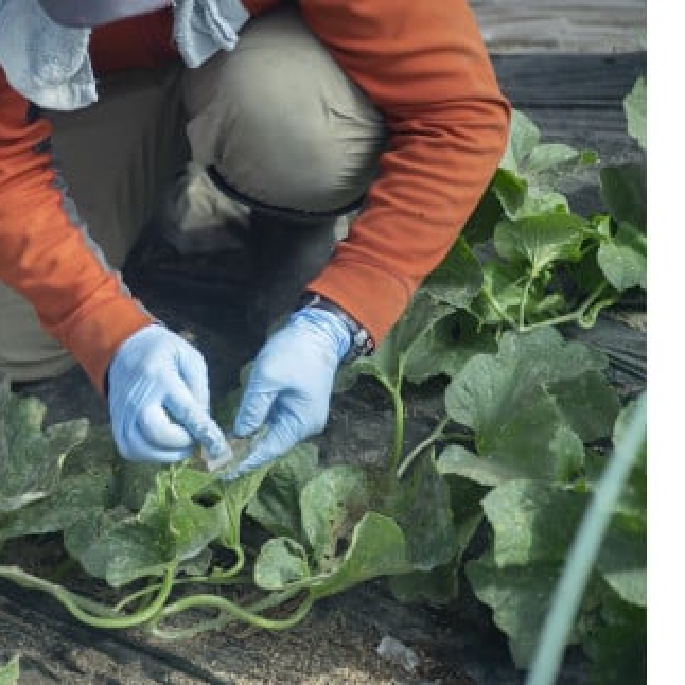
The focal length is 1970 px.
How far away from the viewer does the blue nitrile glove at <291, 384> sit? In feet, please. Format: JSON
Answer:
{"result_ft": 5.5}
